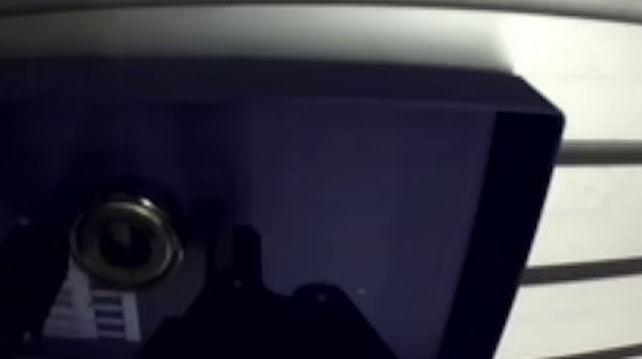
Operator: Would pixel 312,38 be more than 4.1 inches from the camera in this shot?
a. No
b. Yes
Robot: b
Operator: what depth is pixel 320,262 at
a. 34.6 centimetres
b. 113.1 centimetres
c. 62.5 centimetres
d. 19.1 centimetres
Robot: d
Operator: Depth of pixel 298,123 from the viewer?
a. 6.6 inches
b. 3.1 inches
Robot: a
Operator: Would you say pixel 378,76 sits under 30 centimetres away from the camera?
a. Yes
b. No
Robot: a
